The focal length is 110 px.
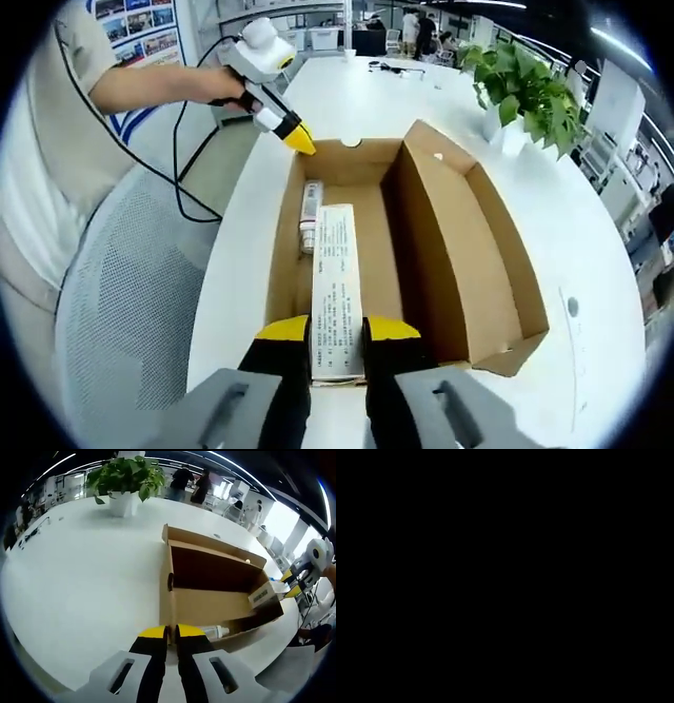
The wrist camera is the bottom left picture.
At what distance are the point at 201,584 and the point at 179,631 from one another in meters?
0.18

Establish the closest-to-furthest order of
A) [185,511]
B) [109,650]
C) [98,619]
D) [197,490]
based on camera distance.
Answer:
[109,650] → [98,619] → [185,511] → [197,490]

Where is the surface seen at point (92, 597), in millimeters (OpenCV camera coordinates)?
(-161, 43, 180)

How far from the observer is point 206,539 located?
34.4 centimetres

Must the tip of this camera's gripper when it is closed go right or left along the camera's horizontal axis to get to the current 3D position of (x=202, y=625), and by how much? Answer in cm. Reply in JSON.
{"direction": "right", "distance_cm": 6.3}

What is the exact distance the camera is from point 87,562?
0.740ft

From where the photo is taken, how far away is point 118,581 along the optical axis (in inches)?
8.64

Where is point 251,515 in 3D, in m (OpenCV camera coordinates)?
(2.511, -1.910, 2.419)

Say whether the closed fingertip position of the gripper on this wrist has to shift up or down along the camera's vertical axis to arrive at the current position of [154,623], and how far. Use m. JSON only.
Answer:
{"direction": "down", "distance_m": 0.035}

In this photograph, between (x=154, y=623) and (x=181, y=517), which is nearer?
(x=154, y=623)

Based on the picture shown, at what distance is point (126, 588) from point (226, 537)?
58.0 cm

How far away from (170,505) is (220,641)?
32.94 inches

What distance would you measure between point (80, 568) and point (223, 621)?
366mm

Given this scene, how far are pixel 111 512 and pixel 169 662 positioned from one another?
1.939ft

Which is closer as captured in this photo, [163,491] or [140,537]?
[140,537]

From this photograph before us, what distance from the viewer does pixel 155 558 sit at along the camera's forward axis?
0.29m

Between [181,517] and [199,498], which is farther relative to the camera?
[199,498]

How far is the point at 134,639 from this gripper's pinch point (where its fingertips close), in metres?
0.09

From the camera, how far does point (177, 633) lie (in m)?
0.10

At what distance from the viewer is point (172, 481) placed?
185.1cm

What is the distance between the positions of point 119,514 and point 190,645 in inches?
21.40

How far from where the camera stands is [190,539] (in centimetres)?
33.8

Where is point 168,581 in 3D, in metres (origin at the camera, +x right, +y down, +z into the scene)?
(-0.005, 0.008, 0.141)

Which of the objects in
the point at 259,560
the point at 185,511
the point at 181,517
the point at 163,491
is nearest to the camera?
the point at 259,560

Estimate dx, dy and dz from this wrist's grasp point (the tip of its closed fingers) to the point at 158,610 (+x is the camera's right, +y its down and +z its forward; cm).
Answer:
(-2.5, 1.5, 7.9)

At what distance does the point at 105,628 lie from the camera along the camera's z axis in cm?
15.2

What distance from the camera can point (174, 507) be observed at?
67.8 cm
